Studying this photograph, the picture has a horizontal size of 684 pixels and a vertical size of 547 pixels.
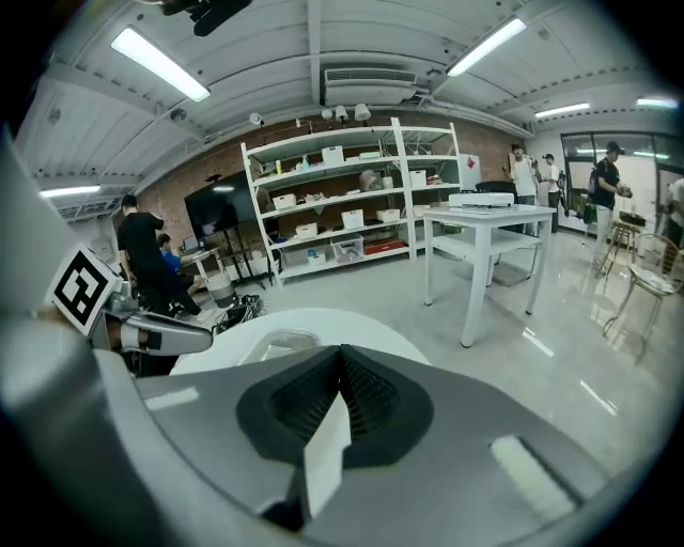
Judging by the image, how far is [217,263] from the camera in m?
2.412

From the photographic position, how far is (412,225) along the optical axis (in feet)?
6.719

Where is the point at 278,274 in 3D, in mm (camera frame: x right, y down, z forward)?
(-862, 128, 2161)

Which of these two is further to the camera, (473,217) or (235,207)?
(235,207)

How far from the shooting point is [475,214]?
0.553 meters

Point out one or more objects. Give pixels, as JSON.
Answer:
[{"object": "tray", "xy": [276, 344]}, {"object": "white worktable", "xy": [492, 230]}]

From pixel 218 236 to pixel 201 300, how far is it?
114.0 centimetres

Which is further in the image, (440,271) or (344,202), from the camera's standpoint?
(344,202)

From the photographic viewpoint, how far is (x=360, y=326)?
0.291 meters

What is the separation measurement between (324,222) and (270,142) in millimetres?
1571

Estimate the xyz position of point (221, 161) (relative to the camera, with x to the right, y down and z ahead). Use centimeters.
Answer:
(-196.3, -170.6, 204.2)

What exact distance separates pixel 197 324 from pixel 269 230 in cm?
162.2

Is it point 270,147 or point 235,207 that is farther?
point 235,207

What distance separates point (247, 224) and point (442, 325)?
2.888 metres

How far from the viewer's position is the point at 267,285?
2.308 metres

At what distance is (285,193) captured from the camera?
7.681ft

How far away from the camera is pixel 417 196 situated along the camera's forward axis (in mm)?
2458

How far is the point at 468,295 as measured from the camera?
1.192 meters
